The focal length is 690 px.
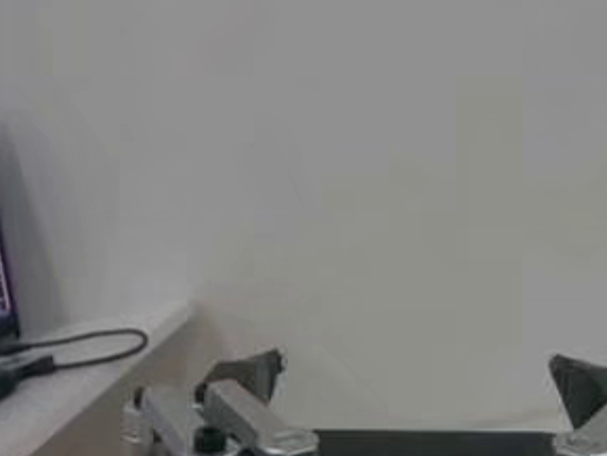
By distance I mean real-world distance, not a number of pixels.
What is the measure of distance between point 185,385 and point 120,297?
0.391 ft

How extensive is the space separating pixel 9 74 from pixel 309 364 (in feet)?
1.451

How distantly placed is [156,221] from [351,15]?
0.976ft

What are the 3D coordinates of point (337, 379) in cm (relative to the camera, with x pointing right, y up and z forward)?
(3.8, -16.0, 74.5)

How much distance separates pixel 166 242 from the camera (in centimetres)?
76.1

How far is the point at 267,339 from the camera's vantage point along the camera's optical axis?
0.755 meters

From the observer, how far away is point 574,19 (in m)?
0.628

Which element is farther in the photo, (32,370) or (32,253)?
(32,253)

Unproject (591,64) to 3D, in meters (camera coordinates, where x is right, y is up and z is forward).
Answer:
(0.277, 0.158, 0.631)

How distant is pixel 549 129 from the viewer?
651mm

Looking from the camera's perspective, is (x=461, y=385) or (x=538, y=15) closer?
(x=538, y=15)

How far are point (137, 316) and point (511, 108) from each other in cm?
43.4

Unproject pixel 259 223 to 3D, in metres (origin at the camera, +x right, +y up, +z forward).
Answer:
(-0.044, 0.005, 0.735)

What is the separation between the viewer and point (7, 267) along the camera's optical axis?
0.749 m

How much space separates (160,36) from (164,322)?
0.289 meters

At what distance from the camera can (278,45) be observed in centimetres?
69.8

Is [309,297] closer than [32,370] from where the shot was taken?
No

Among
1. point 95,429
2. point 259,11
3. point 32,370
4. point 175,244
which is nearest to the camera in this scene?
point 32,370

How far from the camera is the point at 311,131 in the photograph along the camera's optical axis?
706 millimetres

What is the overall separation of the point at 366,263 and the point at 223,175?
0.572ft

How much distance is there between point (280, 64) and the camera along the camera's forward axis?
0.701 metres

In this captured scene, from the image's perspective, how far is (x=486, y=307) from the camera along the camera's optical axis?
2.282 ft

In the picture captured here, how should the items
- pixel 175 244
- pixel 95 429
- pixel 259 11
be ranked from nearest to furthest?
pixel 259 11 → pixel 175 244 → pixel 95 429
